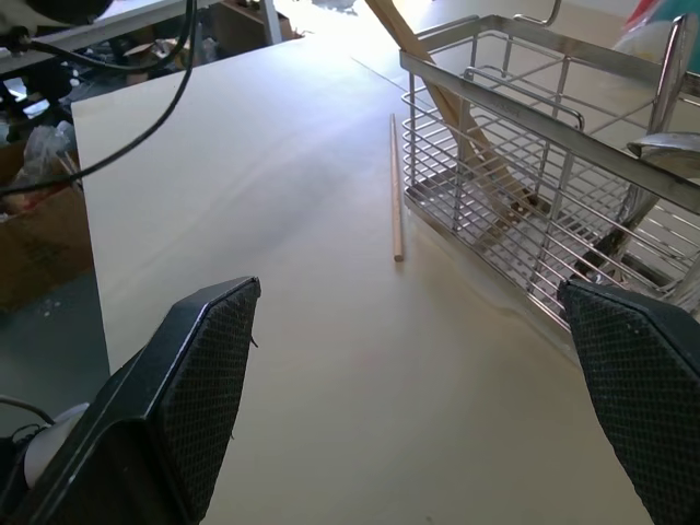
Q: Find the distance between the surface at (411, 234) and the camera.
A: 0.369 metres
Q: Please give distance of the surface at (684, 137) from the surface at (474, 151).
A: 0.168 metres
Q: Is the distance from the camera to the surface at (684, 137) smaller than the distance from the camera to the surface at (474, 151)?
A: Yes
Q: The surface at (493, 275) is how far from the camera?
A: 0.325 metres
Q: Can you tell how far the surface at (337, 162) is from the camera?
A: 0.455 metres
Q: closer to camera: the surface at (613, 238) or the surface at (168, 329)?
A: The surface at (168, 329)
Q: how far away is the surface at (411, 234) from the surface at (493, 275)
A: 0.078 metres
